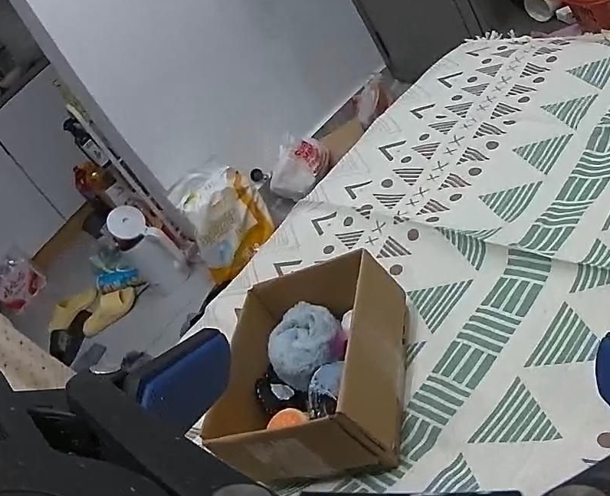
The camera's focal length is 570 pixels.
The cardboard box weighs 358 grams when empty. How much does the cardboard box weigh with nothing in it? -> 358 grams
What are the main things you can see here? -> Cardboard box, patterned cloth, plastic bags, yellow slippers, white jug, bottles
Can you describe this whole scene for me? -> An open cardboard box holding a fluffy light blue item and other small things sits on a white cloth with green and brown geometric patterns. Beyond it, plastic bags, bottles, a white jug and yellow slippers are on the floor near a pale wall. Dark parts of the equipment show along the bottom edge.
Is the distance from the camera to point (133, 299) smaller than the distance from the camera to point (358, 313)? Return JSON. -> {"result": false}
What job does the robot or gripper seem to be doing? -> It seems to be putting items into or taking them out of an open cardboard box.
